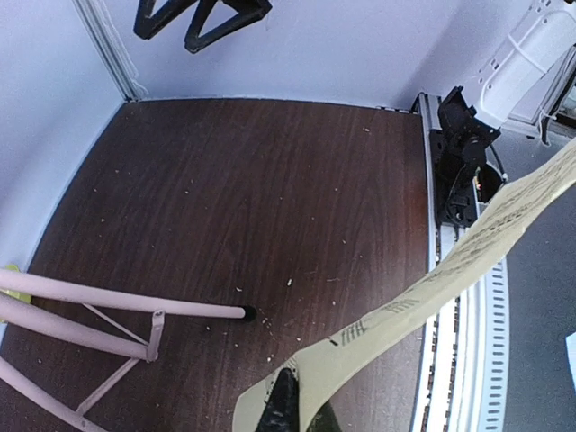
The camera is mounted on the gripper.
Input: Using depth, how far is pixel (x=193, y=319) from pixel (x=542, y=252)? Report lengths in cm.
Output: About 54.0 cm apart.
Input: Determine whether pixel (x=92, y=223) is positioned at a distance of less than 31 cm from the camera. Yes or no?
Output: no
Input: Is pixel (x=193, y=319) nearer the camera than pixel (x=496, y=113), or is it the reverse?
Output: I'd say pixel (x=496, y=113).
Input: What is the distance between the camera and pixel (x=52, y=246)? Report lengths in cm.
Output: 45.5 cm from the camera.
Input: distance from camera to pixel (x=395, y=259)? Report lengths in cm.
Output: It's about 39.9 cm away.
